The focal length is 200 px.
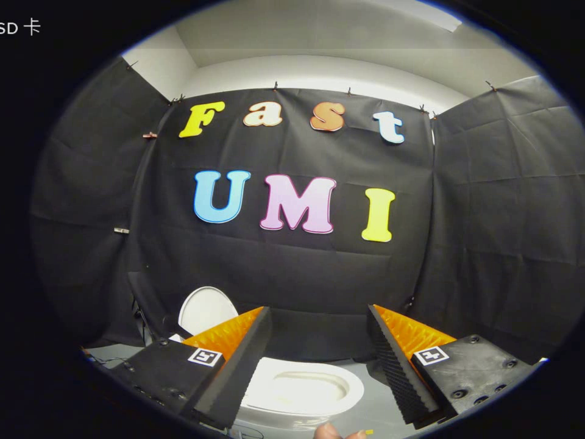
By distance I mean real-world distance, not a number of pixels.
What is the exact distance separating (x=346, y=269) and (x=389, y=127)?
1.009 m

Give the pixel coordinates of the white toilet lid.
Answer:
[206,310]

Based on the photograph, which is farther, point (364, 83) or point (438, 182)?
point (364, 83)

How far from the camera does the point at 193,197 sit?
1025mm

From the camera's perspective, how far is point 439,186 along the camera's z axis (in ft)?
2.945

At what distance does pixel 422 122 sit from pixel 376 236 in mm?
988

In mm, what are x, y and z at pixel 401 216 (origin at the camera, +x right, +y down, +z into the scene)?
(578, -23, 937)

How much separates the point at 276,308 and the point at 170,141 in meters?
1.402

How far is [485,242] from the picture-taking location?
1.821 ft

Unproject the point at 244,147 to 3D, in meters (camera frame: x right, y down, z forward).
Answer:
(-0.285, -0.462, 1.027)

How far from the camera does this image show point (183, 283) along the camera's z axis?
101.2 centimetres

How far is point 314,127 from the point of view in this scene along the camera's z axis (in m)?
1.016

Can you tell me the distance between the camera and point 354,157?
987 millimetres

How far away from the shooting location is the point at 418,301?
2.871ft

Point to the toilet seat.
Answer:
(302, 389)

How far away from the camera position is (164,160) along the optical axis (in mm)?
1047

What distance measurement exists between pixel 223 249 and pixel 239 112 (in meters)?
0.960

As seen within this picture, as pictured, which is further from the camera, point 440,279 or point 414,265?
point 414,265

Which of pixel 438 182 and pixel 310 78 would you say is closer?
pixel 438 182

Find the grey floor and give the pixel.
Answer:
(375, 406)

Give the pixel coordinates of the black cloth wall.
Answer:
(512, 231)
